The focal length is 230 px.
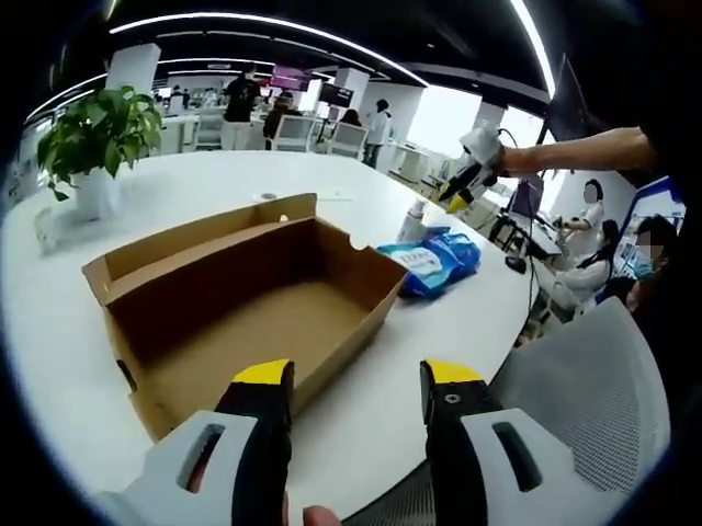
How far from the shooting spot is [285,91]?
103.35 inches

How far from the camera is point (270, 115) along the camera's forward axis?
2.14 metres

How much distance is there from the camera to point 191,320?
0.20m

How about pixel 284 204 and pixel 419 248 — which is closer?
pixel 284 204

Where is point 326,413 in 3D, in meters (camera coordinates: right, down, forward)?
(-0.032, 0.149, 0.189)

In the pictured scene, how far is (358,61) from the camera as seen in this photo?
4196 mm

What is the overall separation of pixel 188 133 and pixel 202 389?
342.6 centimetres

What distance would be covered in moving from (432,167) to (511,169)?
4.74 m

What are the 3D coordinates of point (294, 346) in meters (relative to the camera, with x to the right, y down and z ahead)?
(-0.072, 0.096, 0.239)

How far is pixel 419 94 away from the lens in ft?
15.03

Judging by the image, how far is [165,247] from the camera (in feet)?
0.83

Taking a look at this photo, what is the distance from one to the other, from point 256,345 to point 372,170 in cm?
107.8

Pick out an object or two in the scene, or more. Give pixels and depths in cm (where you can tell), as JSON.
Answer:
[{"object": "round white table", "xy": [208, 175], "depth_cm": 56.6}, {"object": "potted plant", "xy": [93, 137]}, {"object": "small clear jar", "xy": [411, 223]}, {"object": "brown cardboard shoe box", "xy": [241, 301], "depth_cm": 26.3}]

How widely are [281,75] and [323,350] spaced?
3557 millimetres

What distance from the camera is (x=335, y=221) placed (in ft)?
1.73

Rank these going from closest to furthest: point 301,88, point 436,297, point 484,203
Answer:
point 436,297, point 484,203, point 301,88

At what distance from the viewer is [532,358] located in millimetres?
259

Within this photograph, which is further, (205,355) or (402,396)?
(402,396)
